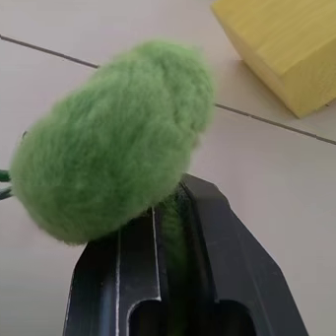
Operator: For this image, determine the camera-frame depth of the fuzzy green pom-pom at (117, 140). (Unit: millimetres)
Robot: 63 millimetres
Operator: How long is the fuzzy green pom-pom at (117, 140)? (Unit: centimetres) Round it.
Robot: 4 centimetres
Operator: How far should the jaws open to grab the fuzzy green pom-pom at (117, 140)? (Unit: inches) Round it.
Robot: 1 inch
